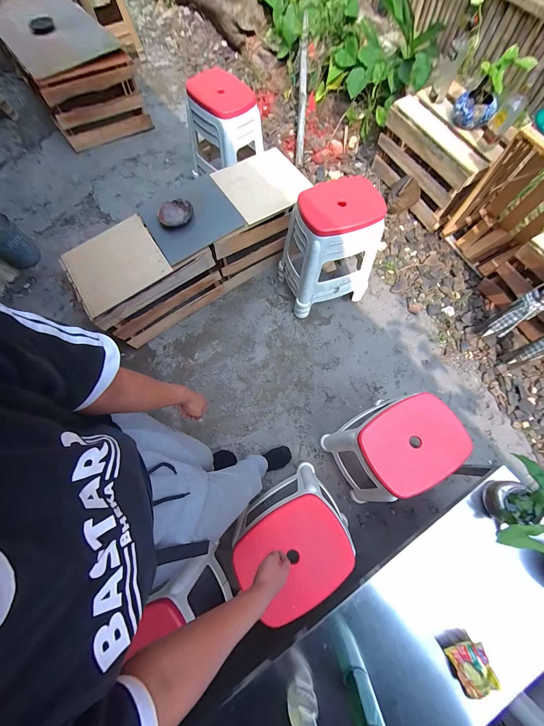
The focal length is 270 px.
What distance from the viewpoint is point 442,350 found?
1.377 m

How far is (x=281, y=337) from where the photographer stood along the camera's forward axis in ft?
4.740

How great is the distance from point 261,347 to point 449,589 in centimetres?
116.6

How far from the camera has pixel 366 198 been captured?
39.94 inches

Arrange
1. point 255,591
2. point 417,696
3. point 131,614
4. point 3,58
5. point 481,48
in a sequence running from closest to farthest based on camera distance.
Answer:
point 131,614
point 255,591
point 417,696
point 3,58
point 481,48

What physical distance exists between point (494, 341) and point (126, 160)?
230.5 centimetres

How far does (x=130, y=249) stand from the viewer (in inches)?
44.30

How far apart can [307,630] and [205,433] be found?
80.5 cm

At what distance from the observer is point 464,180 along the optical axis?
4.116 ft

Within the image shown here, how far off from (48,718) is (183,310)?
138.3 centimetres

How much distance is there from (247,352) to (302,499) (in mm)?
795

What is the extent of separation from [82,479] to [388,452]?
0.839 metres

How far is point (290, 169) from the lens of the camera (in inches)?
57.76

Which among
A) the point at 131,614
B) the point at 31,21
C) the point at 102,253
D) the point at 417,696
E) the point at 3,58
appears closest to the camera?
the point at 131,614

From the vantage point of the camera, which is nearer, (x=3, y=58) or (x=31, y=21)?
(x=31, y=21)

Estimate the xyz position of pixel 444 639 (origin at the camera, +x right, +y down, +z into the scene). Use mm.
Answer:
(486, 778, 757)

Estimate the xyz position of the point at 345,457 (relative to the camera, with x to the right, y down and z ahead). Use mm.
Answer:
(372, 480, 1359)

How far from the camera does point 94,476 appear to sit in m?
0.263

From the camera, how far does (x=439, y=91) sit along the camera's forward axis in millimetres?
1274

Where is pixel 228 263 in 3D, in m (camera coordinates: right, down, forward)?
(-0.219, -0.499, 1.350)

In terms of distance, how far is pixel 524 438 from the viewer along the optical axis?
1196 millimetres

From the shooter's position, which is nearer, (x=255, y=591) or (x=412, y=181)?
(x=255, y=591)

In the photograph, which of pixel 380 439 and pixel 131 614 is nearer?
pixel 131 614
